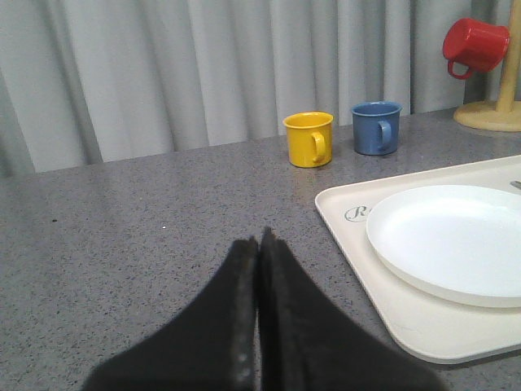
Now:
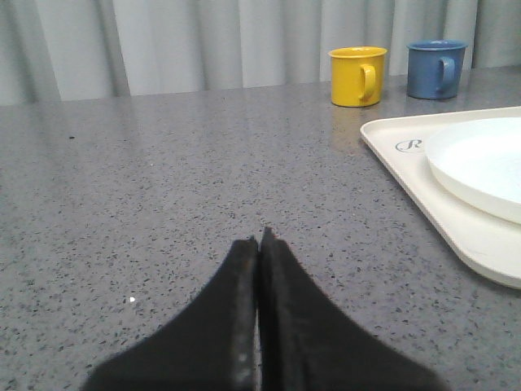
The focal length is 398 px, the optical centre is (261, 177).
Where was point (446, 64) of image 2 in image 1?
[384, 128]
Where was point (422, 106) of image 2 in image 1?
[367, 164]
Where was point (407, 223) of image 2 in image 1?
[354, 301]
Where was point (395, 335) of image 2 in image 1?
out of view
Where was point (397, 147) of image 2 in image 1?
[346, 215]
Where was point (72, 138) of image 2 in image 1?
[53, 219]
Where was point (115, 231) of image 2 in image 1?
[111, 330]
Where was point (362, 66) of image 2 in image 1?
[313, 135]
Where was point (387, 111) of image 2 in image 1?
[338, 171]
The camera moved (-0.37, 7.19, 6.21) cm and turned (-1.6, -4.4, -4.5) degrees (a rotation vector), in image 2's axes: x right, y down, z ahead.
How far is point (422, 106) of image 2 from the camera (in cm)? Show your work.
In image 1: (367, 164)
Lens distortion: small
With the camera's turn undone = (367, 164) rotated by (1.6, 4.4, 4.5) degrees = (402, 162)
Parallax in y = 162 − 106 = 56 px
Pixels from centre = 162 − 177 = -15 px
Depth = (focal length × move down − pixels from centre × move ahead) ÷ parallax = (398 × 7.19 − (-15) × 6.21) ÷ 56 = (2861.62 − (-93.15)) ÷ 56 = 2954.77 ÷ 56 = 52.8 cm
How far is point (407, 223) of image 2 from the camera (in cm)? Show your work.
In image 1: (354, 301)
Lens distortion: small
With the camera's turn undone = (354, 301) rotated by (1.6, 4.4, 4.5) degrees = (376, 299)
Parallax in y = 299 − 223 = 76 px
Pixels from centre = 299 − 177 = 122 px
Depth = (focal length × move down − pixels from centre × move ahead) ÷ parallax = (398 × 7.19 − 122 × 6.21) ÷ 76 = (2861.62 − 757.62) ÷ 76 = 2104 ÷ 76 = 27.7 cm
